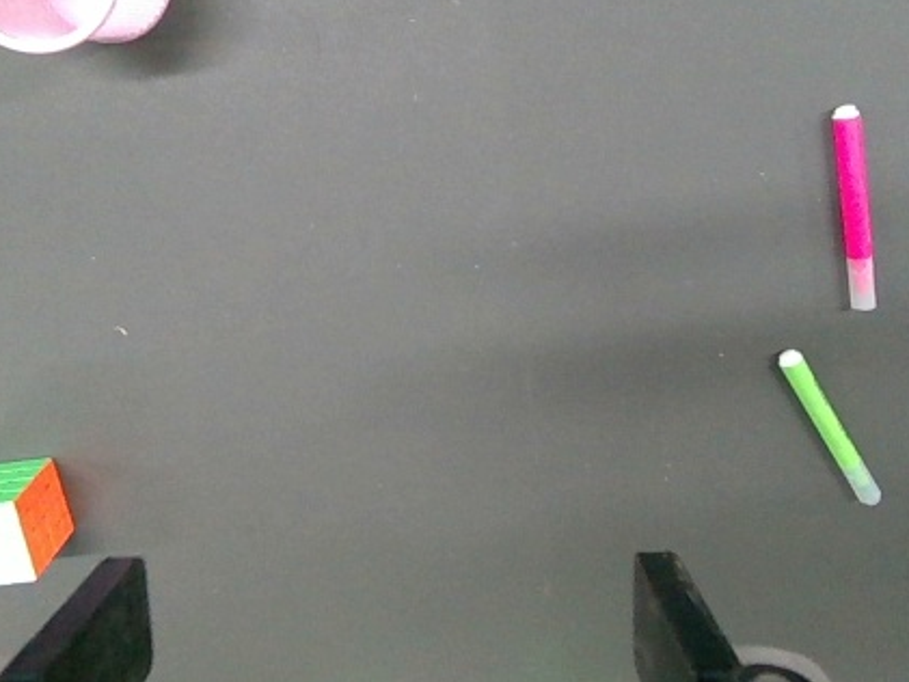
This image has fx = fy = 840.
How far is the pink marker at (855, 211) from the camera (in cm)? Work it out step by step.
Actual span ≈ 13.4 cm
Opposite edges: (846, 106), (865, 310)
Span in pixels = √((865 − 846)² + (310 − 106)²) = 205 px
Depth = focal length × actual span / span in pixels = 840 × 13.4 / 205 = 54.9 cm
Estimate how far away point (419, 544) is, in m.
0.607
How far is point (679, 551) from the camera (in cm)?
60.6
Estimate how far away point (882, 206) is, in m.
0.531
